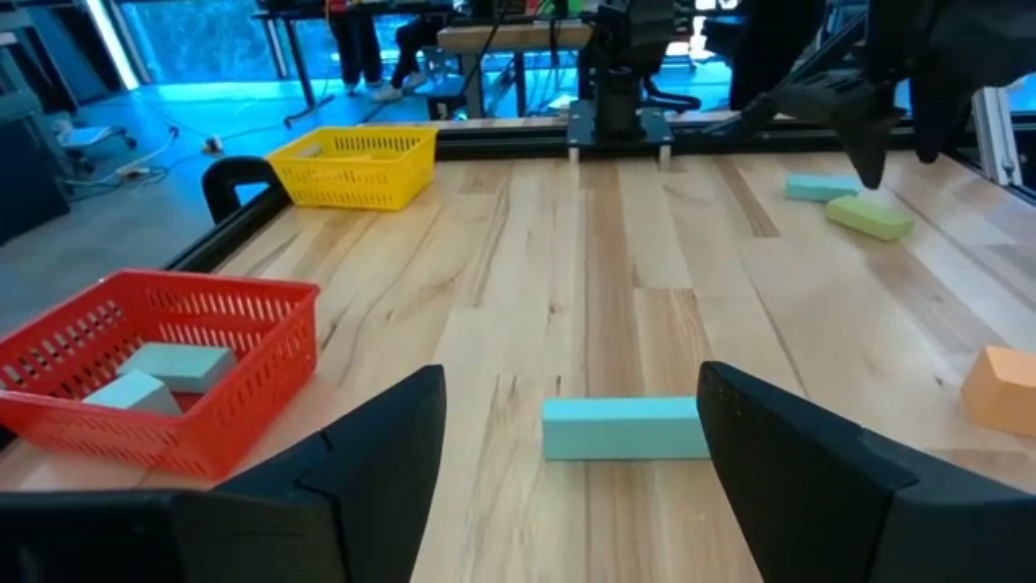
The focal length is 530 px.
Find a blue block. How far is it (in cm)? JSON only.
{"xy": [641, 428], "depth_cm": 25.1}
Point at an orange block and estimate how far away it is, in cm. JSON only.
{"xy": [997, 391], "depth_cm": 25.6}
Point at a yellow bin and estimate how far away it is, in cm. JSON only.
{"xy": [347, 167], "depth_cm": 52.0}
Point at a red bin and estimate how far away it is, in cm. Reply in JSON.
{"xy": [250, 316], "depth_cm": 33.2}
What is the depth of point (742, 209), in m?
0.496
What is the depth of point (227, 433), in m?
0.258
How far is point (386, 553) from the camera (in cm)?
7.5
